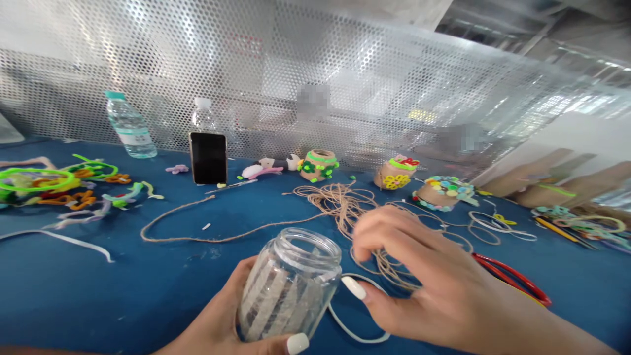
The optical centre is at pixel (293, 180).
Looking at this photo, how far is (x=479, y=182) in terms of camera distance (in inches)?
27.81

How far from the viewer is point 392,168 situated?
1.635ft

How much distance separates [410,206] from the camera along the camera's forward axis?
459 mm

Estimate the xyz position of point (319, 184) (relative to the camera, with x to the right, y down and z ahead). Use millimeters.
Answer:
(86, 19, 514)

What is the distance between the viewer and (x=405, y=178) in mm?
488

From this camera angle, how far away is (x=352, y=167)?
66.0cm

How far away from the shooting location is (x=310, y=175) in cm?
47.9

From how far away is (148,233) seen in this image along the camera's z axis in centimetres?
25.5

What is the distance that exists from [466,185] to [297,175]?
468 mm

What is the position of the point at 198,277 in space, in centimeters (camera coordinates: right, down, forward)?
(-12.7, 17.2, 20.9)

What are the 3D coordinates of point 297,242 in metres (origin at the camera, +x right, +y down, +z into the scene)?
(0.005, 0.106, 0.202)

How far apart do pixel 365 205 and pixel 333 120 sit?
1.31 meters

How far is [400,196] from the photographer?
0.52m

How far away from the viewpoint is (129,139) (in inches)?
16.39
